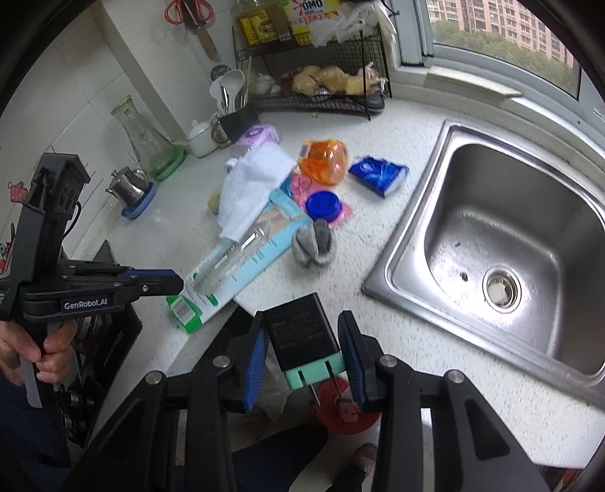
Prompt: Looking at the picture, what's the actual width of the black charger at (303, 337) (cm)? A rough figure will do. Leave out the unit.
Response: 3

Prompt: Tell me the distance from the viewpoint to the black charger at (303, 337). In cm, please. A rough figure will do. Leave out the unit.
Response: 10

